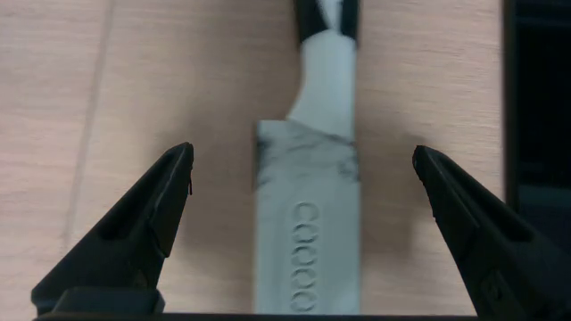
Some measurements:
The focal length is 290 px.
If I'm looking through this camera, how far away is the blade near [308, 178]? Use a full sentence. Answer: From the lens, the blade near [308, 178] is about 4.7 inches away.
Find the distance between pixel [360, 169] and the camera. Use a full sentence. Answer: From the lens, pixel [360, 169] is about 5.3 inches away.
In three-dimensional space, how far apart are the blade near [308, 178] and pixel [54, 242]? Use a full sentence. Answer: From the blade near [308, 178] to pixel [54, 242] it is 4.7 inches.
the depth at pixel [98, 115]? Use a full sentence. Answer: Pixel [98, 115] is at a depth of 5.6 inches.
How far off is pixel [98, 115] from pixel [165, 279]? Use a full sentence. Answer: The 3D distance between pixel [165, 279] and pixel [98, 115] comes to 3.4 inches.
